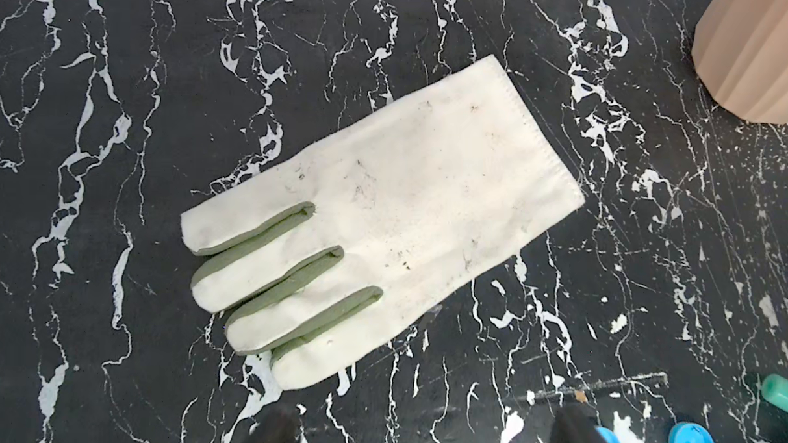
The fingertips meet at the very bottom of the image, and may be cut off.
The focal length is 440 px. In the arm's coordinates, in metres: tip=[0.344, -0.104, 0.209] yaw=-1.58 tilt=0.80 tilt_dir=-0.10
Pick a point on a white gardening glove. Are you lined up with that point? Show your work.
White gardening glove: at (386, 215)
Spot straight below the gripper: (399, 371)
Gap right in the picture ≈ -0.012 m
Gap up in the picture ≈ 0.094 m
Picture right, in the arm's axes = (cos(yaw), sin(yaw)) = (cos(-1.58), sin(-1.58)) = (-0.009, -1.000)
Picture up, in the arm's axes = (-sin(yaw), cos(yaw)) = (1.000, -0.009)
Move = gap right × picture right + gap up × picture up = -0.012 × (-0.009, -1.000) + 0.094 × (1.000, -0.009) = (0.094, 0.011) m
New position = tip + move = (0.344, -0.104) + (0.094, 0.011) = (0.438, -0.093) m
Distance to move = √(0.094² + 0.011²) = 0.095 m
Lined up (within 0.02 m)? 0.095 ≥ 0.02, so no
